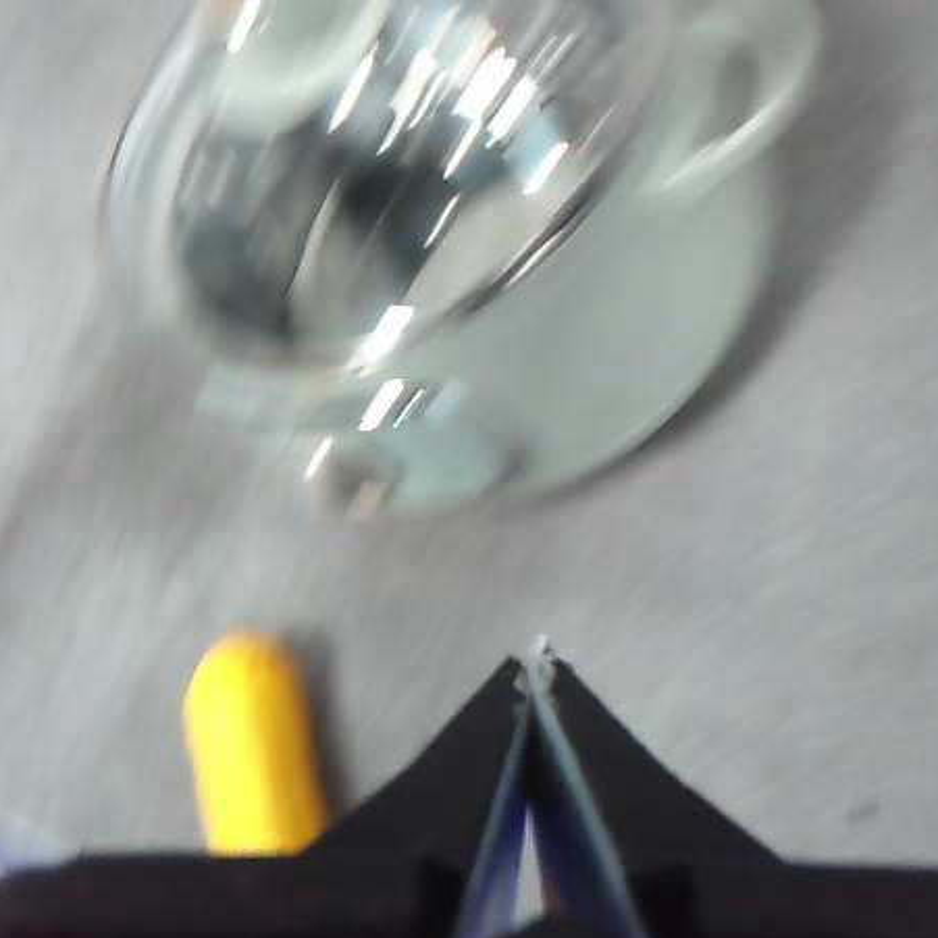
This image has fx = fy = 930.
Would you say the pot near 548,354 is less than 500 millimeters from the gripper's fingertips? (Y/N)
Y.
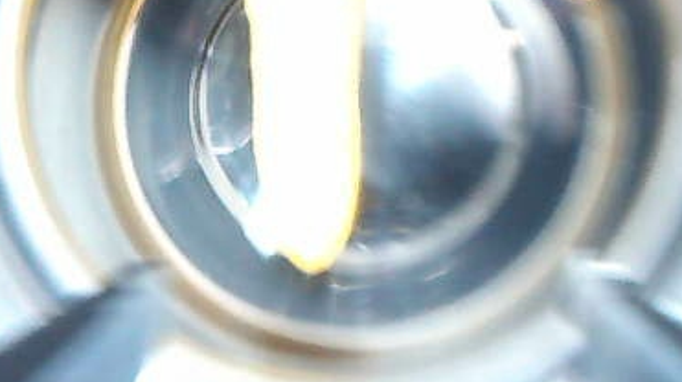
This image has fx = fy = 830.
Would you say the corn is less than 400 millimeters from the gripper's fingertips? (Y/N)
Y.
